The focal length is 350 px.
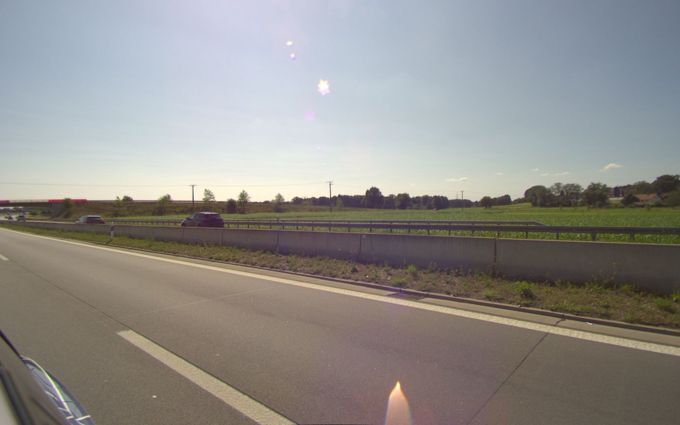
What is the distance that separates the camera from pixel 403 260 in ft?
28.0

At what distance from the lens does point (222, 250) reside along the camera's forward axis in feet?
43.4

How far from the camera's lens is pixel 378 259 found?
901 centimetres

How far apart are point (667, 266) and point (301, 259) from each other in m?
7.74

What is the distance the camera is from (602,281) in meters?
5.89

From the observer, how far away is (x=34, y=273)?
9.56m

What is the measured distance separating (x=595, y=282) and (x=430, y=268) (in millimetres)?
2985

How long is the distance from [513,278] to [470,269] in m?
0.87

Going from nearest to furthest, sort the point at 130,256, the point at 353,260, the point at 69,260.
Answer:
the point at 353,260 < the point at 69,260 < the point at 130,256

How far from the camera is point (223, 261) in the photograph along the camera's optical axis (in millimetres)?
11567

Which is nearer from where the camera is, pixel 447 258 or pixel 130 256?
pixel 447 258

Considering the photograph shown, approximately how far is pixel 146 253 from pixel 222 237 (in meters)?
4.05

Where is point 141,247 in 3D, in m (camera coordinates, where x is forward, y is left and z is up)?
(16.82, 9.21, -1.68)

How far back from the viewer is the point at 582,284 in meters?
6.05

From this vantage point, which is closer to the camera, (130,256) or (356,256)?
(356,256)

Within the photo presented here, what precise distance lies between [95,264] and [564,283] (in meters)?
13.0

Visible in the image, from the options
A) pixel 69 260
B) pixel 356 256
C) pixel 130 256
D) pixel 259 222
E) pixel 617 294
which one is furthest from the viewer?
pixel 259 222

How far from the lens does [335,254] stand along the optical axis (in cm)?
1002

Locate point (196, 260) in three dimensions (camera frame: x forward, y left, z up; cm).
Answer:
(1244, 487, -169)

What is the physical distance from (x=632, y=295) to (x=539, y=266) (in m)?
1.46

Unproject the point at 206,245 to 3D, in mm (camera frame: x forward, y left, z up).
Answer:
(13991, 5081, -1310)

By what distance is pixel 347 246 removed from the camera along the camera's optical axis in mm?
9853

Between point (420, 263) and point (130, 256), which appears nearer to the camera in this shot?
point (420, 263)
